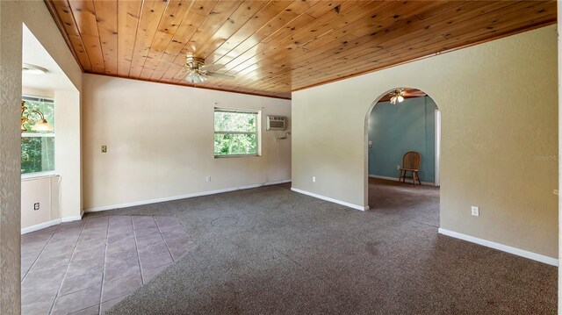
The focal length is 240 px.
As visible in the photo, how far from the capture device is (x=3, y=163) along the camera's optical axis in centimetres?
109

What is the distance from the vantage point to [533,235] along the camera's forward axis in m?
2.57

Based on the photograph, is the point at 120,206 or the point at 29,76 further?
the point at 120,206

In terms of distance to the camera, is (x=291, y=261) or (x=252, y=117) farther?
(x=252, y=117)

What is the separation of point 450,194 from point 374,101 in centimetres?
180

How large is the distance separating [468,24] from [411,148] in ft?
16.9

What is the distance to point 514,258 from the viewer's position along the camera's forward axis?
2.57 m

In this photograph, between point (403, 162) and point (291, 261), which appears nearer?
point (291, 261)

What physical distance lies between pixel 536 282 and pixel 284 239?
2.41m

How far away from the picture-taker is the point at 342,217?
396cm

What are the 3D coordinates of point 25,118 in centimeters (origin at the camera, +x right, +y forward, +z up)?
(-366, 348, 57)

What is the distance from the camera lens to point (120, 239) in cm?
310

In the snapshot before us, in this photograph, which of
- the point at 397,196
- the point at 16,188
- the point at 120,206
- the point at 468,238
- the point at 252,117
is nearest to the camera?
the point at 16,188

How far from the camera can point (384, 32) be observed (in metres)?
2.63

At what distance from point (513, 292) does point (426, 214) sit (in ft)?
6.98

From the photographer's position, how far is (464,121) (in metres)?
3.02

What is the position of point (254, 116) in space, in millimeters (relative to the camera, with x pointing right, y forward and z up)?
(-706, 6402, 1088)

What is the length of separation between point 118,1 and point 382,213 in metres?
4.37

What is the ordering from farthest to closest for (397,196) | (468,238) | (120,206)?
(397,196), (120,206), (468,238)

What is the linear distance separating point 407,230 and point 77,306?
11.9 feet

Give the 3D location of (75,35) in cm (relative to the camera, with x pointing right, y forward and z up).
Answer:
(-229, 270, 136)

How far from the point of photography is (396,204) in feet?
15.5

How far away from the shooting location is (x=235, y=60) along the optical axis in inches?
139
